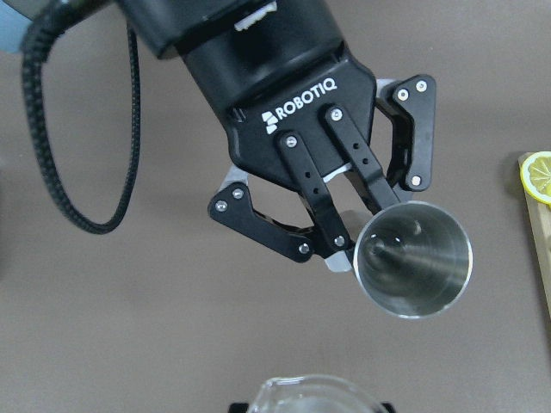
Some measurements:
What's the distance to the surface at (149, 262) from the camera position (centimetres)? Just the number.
41.0
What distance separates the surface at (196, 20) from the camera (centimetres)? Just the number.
13.6
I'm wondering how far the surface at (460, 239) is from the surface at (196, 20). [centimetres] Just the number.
12.4
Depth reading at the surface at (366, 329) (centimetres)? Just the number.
39.5
